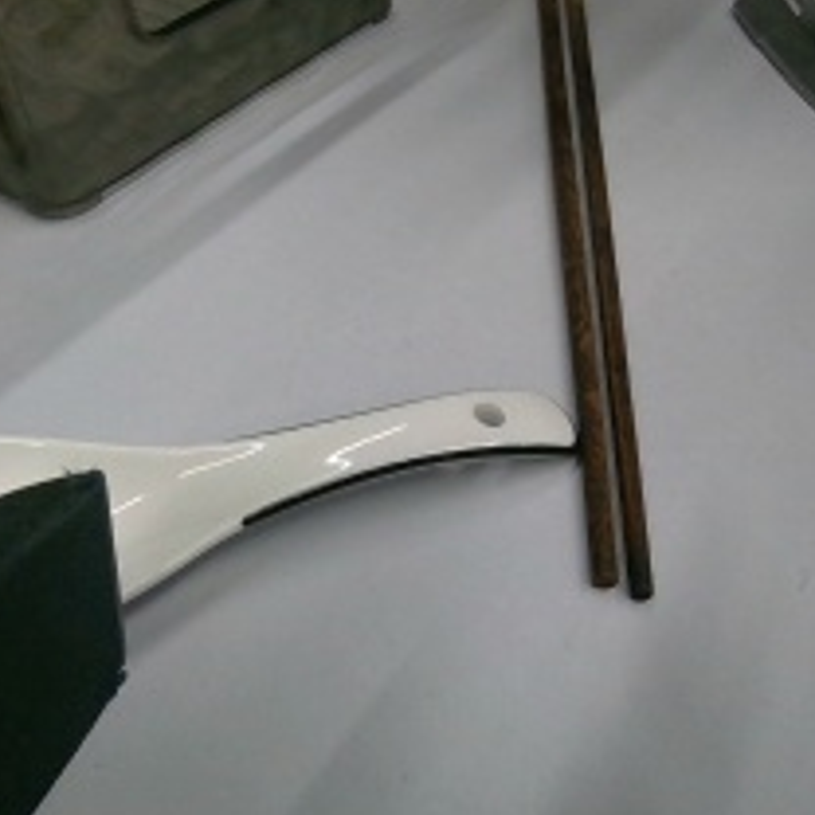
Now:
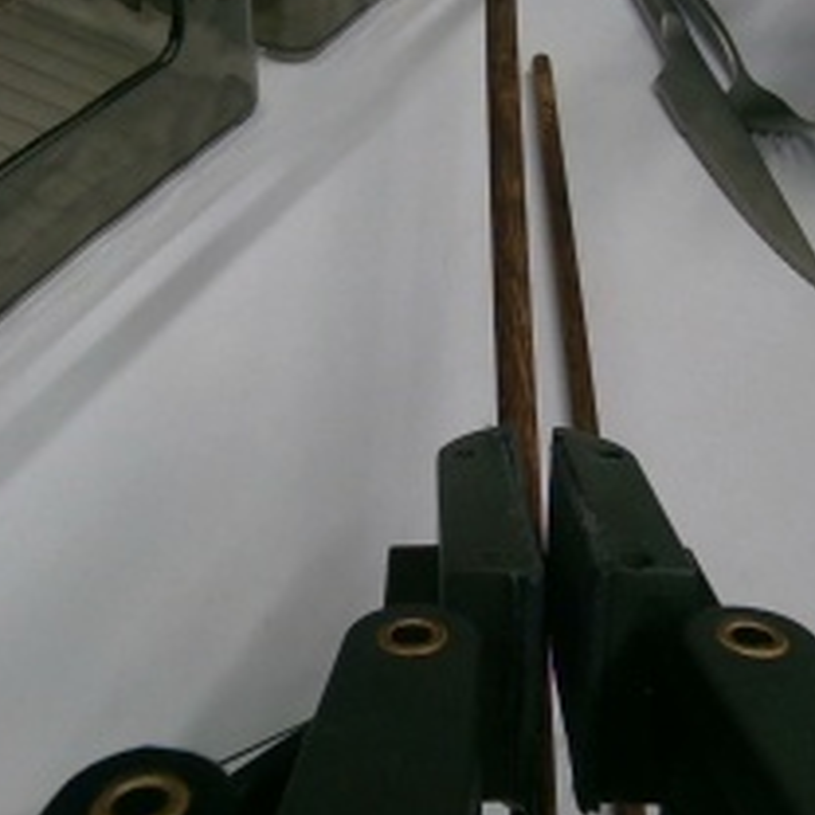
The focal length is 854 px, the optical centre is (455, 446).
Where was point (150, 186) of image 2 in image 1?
[307, 59]
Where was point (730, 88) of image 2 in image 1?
[802, 12]
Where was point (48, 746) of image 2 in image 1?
[239, 409]
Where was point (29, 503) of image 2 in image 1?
[218, 260]
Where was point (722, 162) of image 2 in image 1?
[791, 64]
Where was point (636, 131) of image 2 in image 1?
[715, 41]
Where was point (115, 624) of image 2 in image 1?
[288, 339]
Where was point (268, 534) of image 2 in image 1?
[407, 291]
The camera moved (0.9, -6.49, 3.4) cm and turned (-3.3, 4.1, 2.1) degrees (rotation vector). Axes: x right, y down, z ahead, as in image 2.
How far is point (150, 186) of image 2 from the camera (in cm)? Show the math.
Same point in image 1: (307, 59)
Lens distortion: small
Without the rotation = (307, 59) rotated by (3.3, -4.1, -2.1) degrees = (222, -2)
Parallax in y = -2 - 186 = -188 px
Pixels from centre = -2 - 446 = -448 px
Depth = (focal length · move down - pixels from centre · move ahead) / parallax = (854 · (-6.49) - (-448) · 3.4) / (-188) = (-5542.46 - (-1523.2)) / (-188) = -4019.26 / (-188) = 21.4 cm
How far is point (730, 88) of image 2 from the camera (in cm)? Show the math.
Same point in image 1: (802, 12)
Lens distortion: small
Without the rotation = (802, 12) rotated by (3.3, -4.1, -2.1) degrees = (725, -51)
Parallax in y = -51 - 88 = -139 px
Pixels from centre = -51 - 446 = -497 px
Depth = (focal length · move down - pixels from centre · move ahead) / parallax = (854 · (-6.49) - (-497) · 3.4) / (-139) = (-5542.46 - (-1689.8)) / (-139) = -3852.66 / (-139) = 27.7 cm
